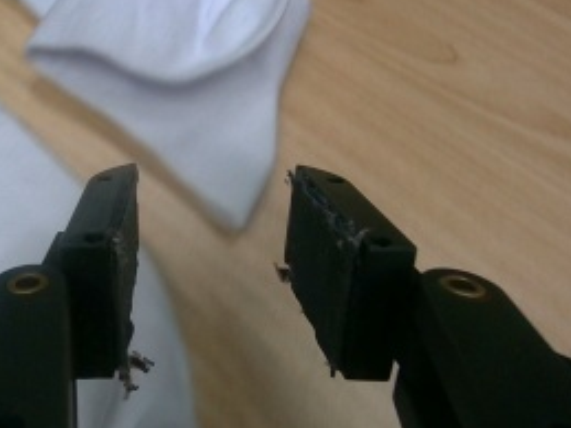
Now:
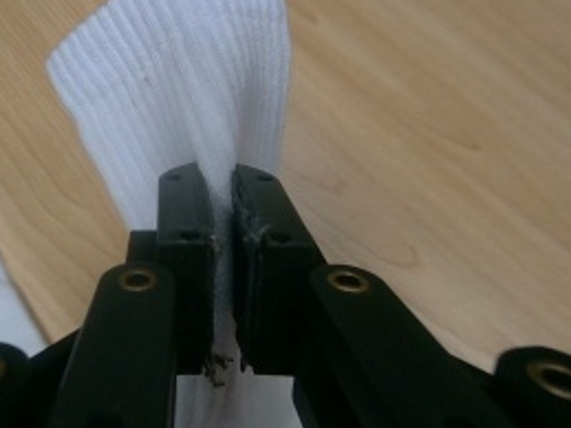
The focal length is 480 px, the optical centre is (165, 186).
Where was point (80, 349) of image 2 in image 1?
on the gripper
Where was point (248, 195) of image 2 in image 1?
on the gripper
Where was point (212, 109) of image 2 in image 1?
out of view
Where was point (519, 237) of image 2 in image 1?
[536, 21]
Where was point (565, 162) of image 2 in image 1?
out of view
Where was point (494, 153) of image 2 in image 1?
out of view
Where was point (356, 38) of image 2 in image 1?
out of view
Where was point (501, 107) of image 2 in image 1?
out of view
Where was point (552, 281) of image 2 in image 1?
out of view
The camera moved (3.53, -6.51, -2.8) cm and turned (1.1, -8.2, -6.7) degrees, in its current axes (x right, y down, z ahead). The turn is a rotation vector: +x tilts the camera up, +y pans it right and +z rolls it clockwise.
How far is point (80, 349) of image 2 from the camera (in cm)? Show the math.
Same point in image 1: it moves with the camera, so can't triangulate
Depth: about 5.8 cm
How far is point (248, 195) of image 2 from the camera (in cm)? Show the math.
Same point in image 1: it moves with the camera, so can't triangulate
Depth: about 9.3 cm
